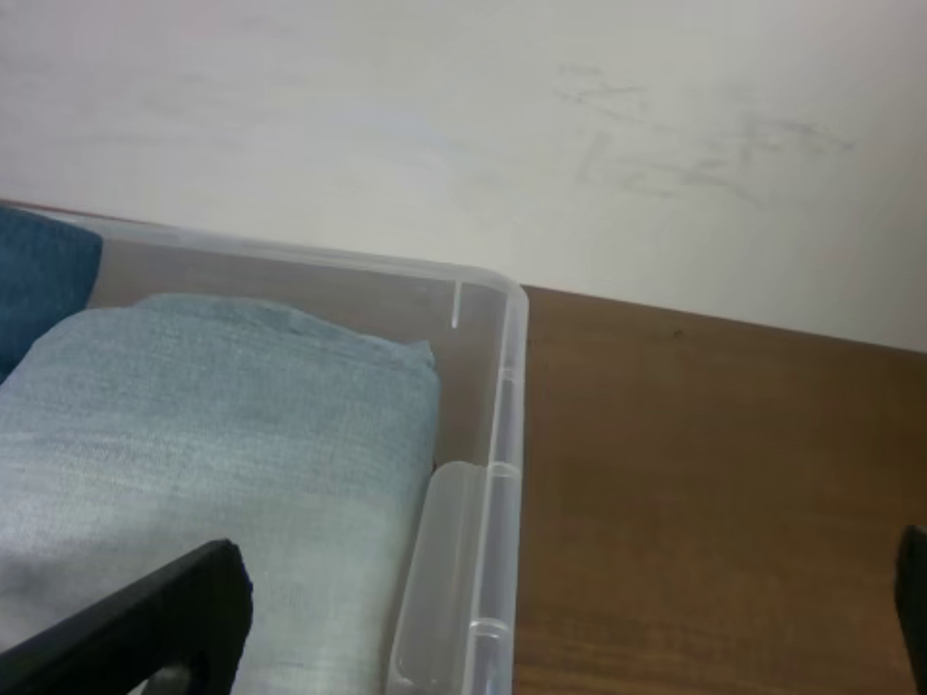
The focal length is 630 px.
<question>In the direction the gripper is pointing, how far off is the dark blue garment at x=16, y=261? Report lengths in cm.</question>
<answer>The dark blue garment at x=16, y=261: 15.8 cm.</answer>
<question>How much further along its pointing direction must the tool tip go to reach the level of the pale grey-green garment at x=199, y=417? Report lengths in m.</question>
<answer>About 0.103 m.</answer>
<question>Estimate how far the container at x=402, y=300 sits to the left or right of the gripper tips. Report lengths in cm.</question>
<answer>Roughly 6.9 cm left.</answer>
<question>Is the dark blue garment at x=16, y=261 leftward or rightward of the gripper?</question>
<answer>For the dark blue garment at x=16, y=261, it's left.</answer>
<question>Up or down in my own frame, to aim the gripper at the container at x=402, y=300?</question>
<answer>You'd move down.</answer>
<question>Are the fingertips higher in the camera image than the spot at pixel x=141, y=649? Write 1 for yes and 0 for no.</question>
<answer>1.</answer>
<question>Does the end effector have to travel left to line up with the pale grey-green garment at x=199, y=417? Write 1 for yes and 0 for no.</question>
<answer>1</answer>
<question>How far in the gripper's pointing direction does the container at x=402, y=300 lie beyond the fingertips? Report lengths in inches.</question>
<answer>Looks like 8.1 in.</answer>
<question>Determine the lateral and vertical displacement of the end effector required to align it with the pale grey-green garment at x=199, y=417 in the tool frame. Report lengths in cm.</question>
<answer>Move 11.3 cm left and 3.5 cm down.</answer>
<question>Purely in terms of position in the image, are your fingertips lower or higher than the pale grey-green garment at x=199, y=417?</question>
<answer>In the image, the fingertips appear lower than the pale grey-green garment at x=199, y=417.</answer>
